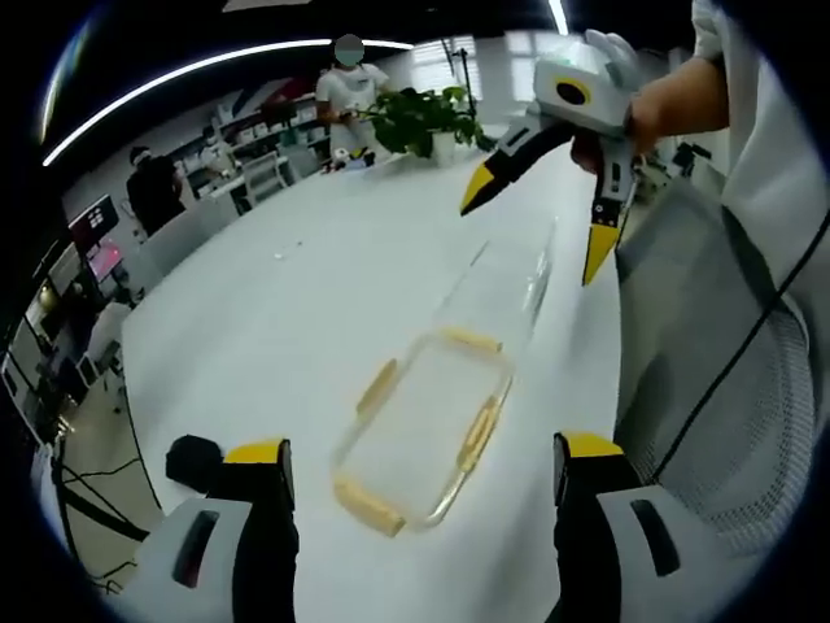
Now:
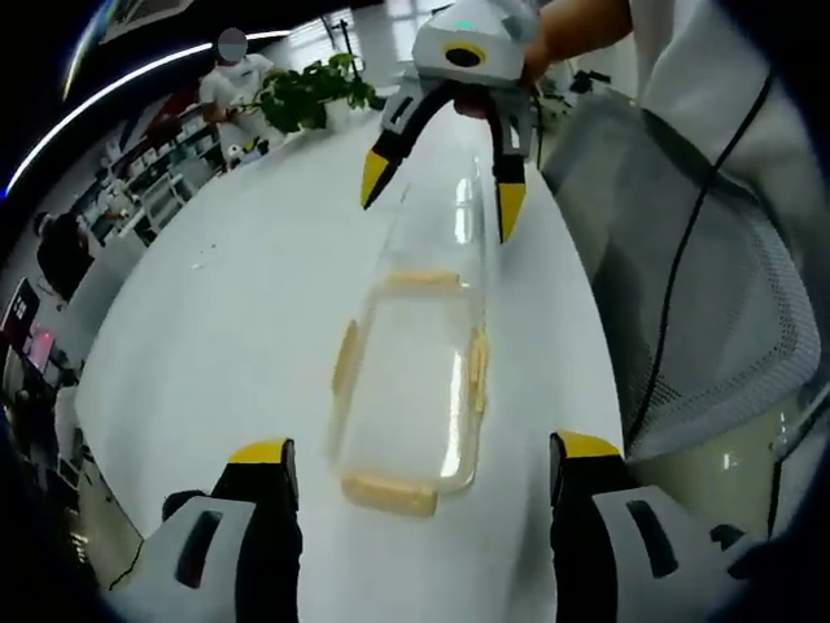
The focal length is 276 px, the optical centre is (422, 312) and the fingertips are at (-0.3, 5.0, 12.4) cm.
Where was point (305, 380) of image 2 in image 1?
[338, 394]
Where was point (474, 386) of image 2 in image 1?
[468, 448]
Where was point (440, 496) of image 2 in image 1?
[406, 524]
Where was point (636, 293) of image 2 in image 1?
[663, 406]
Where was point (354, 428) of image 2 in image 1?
[362, 447]
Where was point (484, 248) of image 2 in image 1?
[534, 323]
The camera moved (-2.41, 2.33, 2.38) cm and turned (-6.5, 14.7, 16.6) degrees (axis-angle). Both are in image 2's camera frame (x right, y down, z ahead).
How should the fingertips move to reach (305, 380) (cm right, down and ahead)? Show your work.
Match in image 1: (338, 394)
Lens distortion: too large to triangulate
Estimated depth ≈ 22.1 cm
Right of the camera ≈ -10.2 cm
Down from the camera ≈ 6.0 cm
Offset = (right, down, depth) − fingertips = (-10.2, 6.0, 22.1) − (-0.3, 5.0, 12.4) = (-9.9, 1.0, 9.7) cm
Between the fingers? no
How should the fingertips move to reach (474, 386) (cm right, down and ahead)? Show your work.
Match in image 1: (468, 448)
Lens distortion: too large to triangulate
Estimated depth ≈ 17.2 cm
Right of the camera ≈ 3.4 cm
Down from the camera ≈ 4.7 cm
Offset = (right, down, depth) − fingertips = (3.4, 4.7, 17.2) − (-0.3, 5.0, 12.4) = (3.7, -0.3, 4.8) cm
Between the fingers? no
